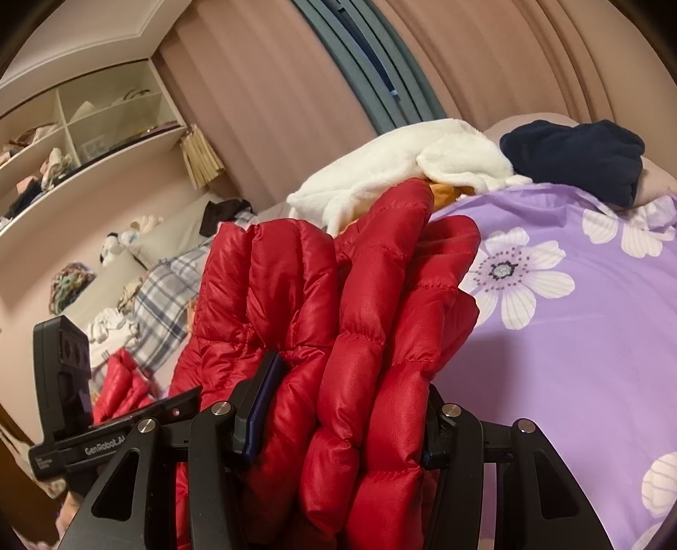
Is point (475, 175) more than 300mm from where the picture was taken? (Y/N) Y
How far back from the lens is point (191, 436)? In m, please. Maybe 0.058m.
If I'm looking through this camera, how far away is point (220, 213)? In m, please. Roughly 1.392m.
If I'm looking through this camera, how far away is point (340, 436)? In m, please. Roughly 0.072m.
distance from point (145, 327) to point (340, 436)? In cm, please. About 100.7cm apart.
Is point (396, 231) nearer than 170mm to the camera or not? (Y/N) Y
